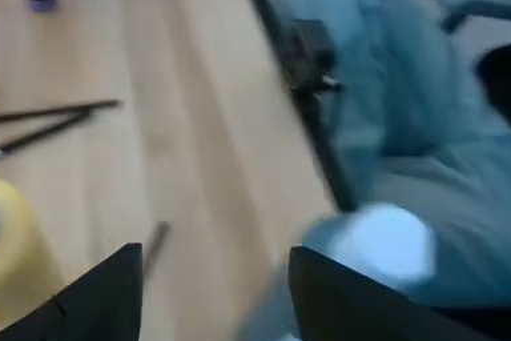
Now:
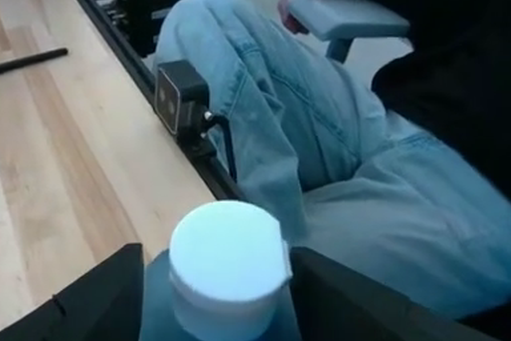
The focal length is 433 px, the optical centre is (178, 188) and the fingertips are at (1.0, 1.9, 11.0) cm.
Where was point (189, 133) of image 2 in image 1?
[304, 90]
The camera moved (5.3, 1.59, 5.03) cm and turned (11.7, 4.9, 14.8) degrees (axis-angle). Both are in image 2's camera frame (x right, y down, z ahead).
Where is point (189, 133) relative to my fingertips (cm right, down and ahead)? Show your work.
In image 1: (304, 90)
Lens distortion: small
With the camera's turn undone = (304, 90) rotated by (-11.7, -4.9, -14.8) degrees = (245, 157)
Shift in x = 245 − 189 = 56 px
Pixels from centre = 245 − 178 = 67 px
Depth = (focal length × move right − pixels from centre × move ahead) ÷ shift = (433 × 5.3 − 67 × 5.03) ÷ 56 = (2294.9 − 337.01) ÷ 56 = 1957.89 ÷ 56 = 35.0 cm
Right of the camera = (x − centre x) × depth ÷ focal length = (189 − 178) × 35.0 ÷ 433 = 0.9 cm
Down from the camera = (y − centre y) × depth ÷ focal length = (133 − 188) × 35.0 ÷ 433 = -4.4 cm
Offset = (right, down, depth) − fingertips = (0.9, -4.4, 35.0) − (1.0, 1.9, 11.0) = (-0.1, -6.3, 24.0) cm
Is that point where the fingertips would close? no
